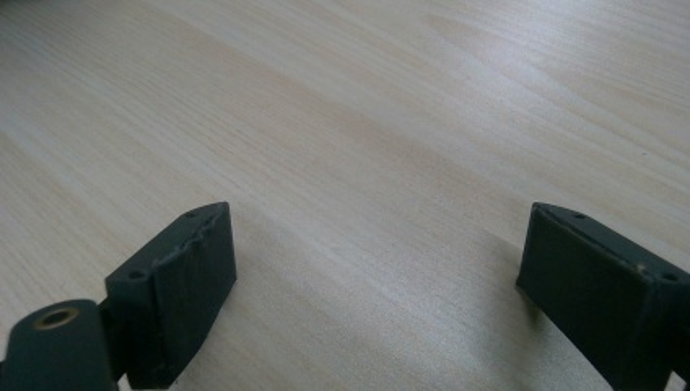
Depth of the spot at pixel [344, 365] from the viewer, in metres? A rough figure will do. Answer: 0.09
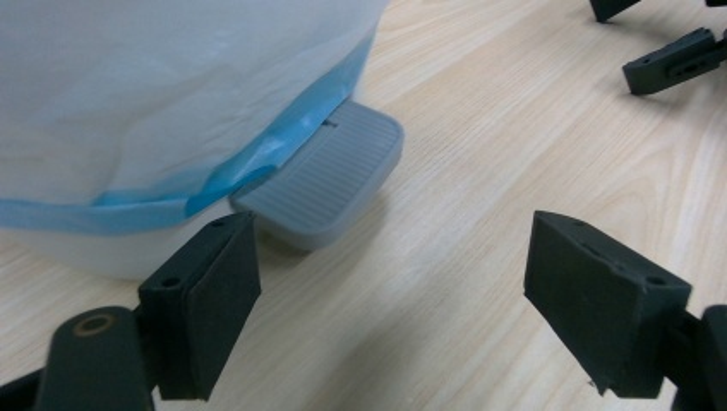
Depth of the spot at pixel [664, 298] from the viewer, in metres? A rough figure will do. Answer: 0.06
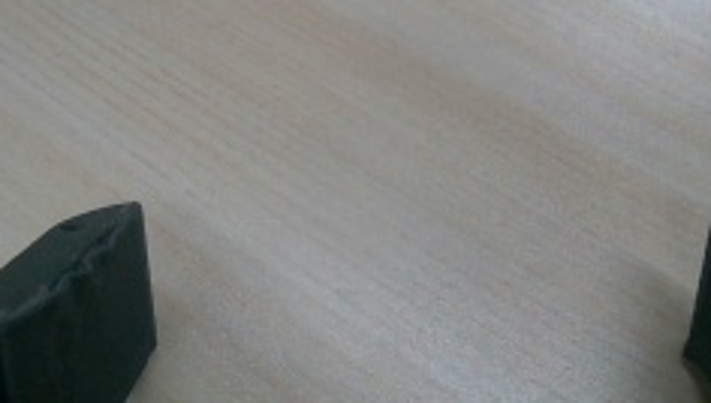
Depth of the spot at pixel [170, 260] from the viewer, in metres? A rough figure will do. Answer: 0.11
